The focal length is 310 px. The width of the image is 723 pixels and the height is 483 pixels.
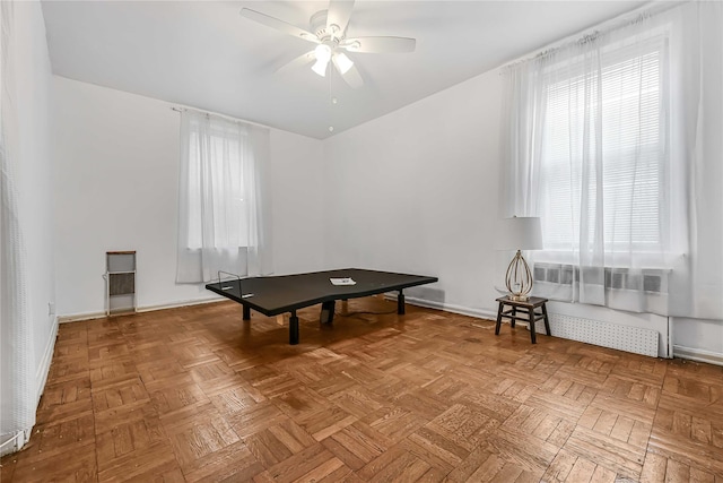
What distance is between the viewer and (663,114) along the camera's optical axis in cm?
221

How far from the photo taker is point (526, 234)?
261 centimetres

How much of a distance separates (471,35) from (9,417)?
12.2 feet

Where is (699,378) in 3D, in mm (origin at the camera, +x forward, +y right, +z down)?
(1945, 2134, 862)

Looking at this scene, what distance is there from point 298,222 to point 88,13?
11.2 ft

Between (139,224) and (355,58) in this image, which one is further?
(139,224)

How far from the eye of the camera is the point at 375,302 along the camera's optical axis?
4184mm

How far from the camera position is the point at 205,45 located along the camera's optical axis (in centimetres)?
280

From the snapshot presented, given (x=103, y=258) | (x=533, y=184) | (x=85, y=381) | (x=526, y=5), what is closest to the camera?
(x=85, y=381)

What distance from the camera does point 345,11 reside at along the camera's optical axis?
6.81 ft

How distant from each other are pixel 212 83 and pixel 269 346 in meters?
2.95

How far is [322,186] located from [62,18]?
3.66 m

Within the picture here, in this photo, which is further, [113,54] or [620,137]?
[113,54]

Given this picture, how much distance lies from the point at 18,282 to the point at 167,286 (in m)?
2.90

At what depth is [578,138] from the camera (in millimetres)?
2615

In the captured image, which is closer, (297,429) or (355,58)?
(297,429)

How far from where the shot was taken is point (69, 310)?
10.9 ft

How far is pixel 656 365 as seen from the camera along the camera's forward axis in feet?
7.02

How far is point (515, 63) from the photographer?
3023 millimetres

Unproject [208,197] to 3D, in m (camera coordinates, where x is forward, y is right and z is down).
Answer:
(4.11, -2.04, -0.59)

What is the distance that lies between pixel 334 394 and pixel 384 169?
11.1 feet

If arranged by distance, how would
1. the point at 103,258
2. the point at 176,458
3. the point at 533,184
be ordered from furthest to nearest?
1. the point at 103,258
2. the point at 533,184
3. the point at 176,458

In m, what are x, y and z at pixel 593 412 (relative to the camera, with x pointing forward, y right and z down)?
(1.58, 1.19, 0.88)
